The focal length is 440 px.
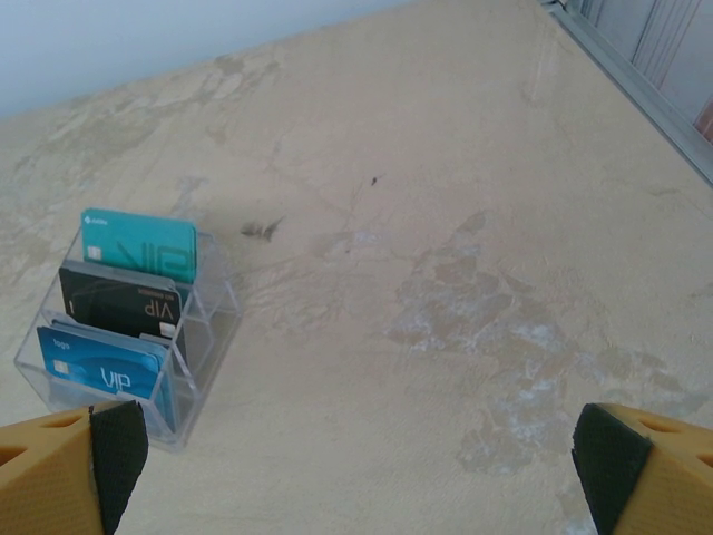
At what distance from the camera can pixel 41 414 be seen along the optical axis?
0.290 m

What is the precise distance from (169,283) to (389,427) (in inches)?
5.95

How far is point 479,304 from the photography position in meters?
0.281

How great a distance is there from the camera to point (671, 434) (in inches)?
2.95

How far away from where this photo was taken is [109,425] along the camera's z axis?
84 mm

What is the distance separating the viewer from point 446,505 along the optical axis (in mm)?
225

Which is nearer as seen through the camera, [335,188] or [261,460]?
[261,460]

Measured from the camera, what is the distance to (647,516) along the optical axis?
72 millimetres

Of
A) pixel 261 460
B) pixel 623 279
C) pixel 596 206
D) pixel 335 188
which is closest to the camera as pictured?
pixel 261 460

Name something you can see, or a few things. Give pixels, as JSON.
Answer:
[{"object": "clear stand", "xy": [212, 324]}]

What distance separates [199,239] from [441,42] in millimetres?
324

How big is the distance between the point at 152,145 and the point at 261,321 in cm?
24.1

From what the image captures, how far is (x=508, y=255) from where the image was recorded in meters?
0.297

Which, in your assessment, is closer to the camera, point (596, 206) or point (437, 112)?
point (596, 206)

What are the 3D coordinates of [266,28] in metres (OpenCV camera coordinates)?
(-0.104, -0.282, 0.520)

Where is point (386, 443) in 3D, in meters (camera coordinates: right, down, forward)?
(0.018, 0.100, 0.246)

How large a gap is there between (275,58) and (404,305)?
1.093 feet

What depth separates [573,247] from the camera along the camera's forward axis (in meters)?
0.292
